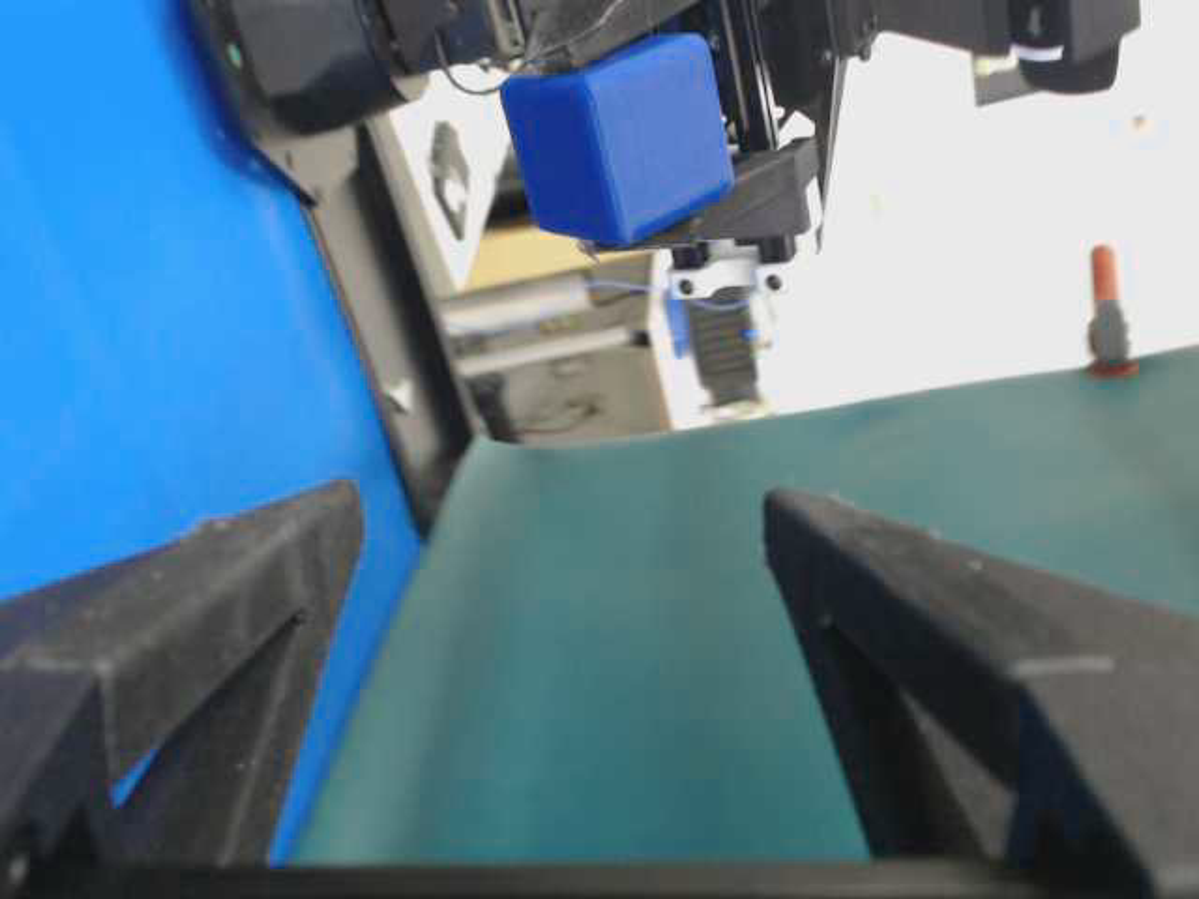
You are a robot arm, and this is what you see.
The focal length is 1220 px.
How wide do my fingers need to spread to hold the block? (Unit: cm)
approximately 5.1 cm
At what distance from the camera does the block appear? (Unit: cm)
approximately 28.2 cm
